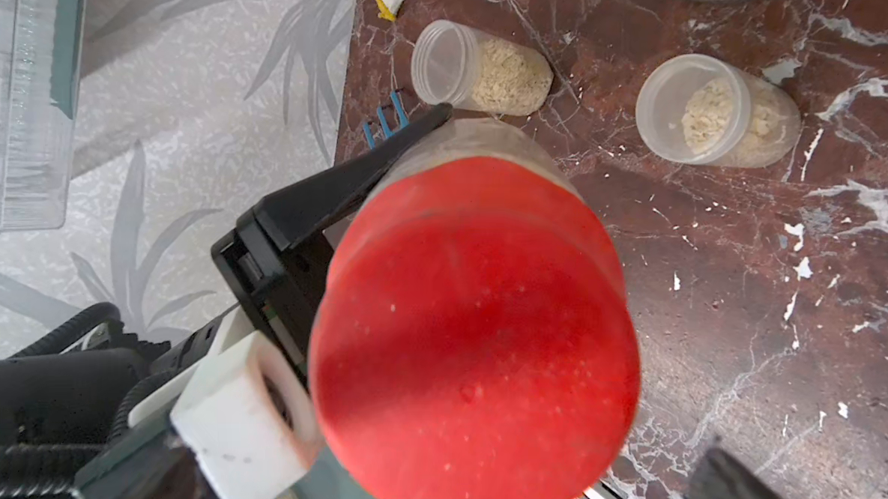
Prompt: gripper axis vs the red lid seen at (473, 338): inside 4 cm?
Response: Yes.

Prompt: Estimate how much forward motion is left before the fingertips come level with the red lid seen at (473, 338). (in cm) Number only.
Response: 0.7

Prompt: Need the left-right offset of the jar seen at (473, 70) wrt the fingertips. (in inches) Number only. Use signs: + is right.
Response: +0.9

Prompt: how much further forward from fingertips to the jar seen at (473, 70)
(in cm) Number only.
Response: 33.4

